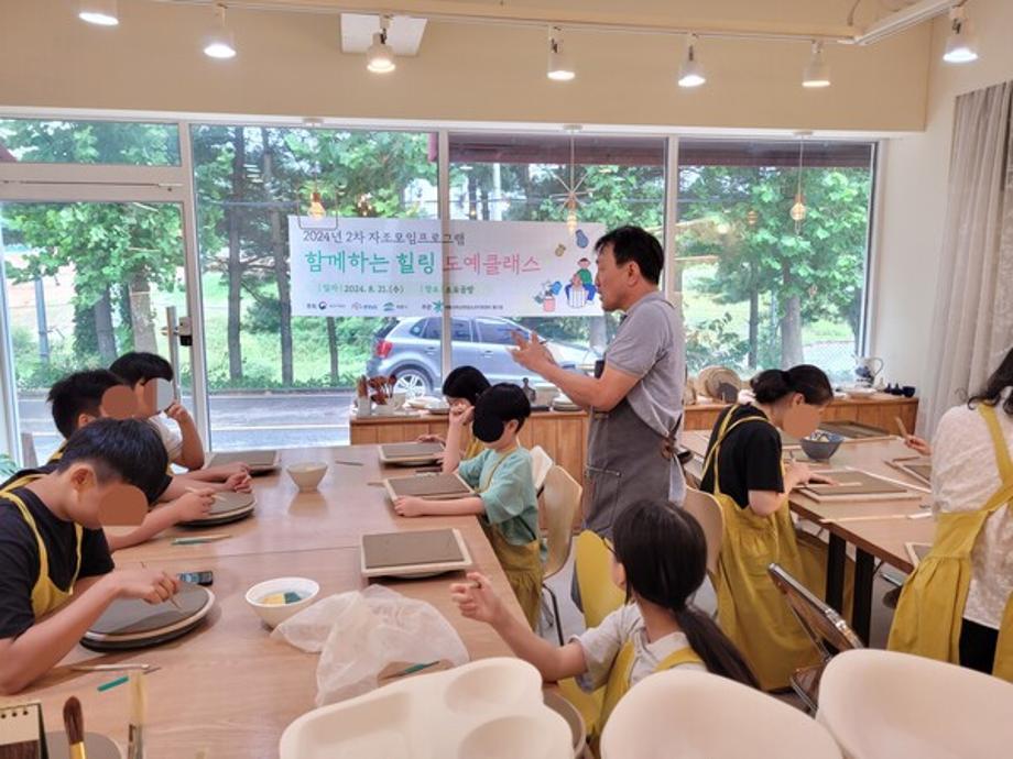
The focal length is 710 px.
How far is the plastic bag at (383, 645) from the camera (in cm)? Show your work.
Edge pixels: (315, 700), (468, 653)
True size parallel to the image plane ≈ 26.0 cm
Apparent size = √((468 - 315)² + (700 - 653)²) = 160 px
Distance = focal length · true size / apparent size = 710 · 26.0 / 160 = 115.4 cm
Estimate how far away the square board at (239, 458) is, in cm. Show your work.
Edge pixels: (207, 461), (280, 461)
True size parallel to the image plane ≈ 26.6 cm
Apparent size = 280 - 207 = 73 px
Distance = focal length · true size / apparent size = 710 · 26.6 / 73 = 258.7 cm
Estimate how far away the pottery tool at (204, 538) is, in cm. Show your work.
Edge pixels: (172, 541), (230, 537)
True size parallel to the image plane ≈ 15.0 cm
Apparent size = √((230 - 172)² + (541 - 537)²) = 58 px
Distance = focal length · true size / apparent size = 710 · 15.0 / 58 = 183.6 cm
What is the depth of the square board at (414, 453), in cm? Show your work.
Edge pixels: (378, 453), (442, 453)
True size parallel to the image plane ≈ 23.8 cm
Apparent size = 442 - 378 = 64 px
Distance = focal length · true size / apparent size = 710 · 23.8 / 64 = 264.0 cm
